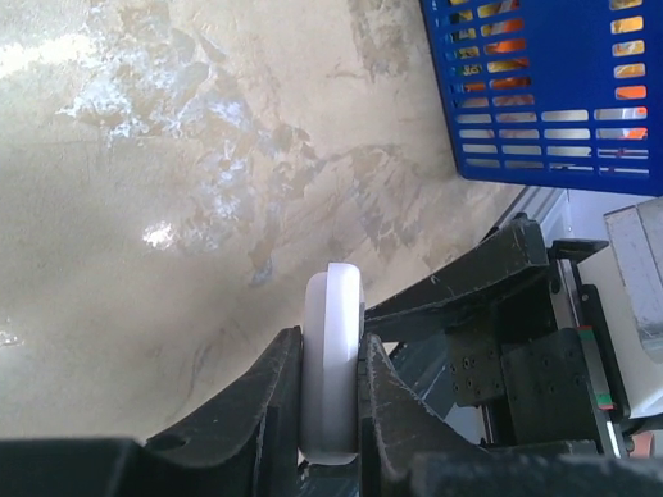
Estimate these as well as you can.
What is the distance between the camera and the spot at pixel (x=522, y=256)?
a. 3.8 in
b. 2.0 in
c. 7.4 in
c
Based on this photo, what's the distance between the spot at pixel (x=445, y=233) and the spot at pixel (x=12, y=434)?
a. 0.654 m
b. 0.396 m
b
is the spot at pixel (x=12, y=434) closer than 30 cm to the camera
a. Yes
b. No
a
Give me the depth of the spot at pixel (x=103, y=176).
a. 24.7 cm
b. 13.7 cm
a
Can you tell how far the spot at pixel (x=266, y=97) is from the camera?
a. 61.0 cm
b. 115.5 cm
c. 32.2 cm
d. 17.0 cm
c
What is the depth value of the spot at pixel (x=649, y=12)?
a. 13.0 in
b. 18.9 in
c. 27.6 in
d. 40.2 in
a
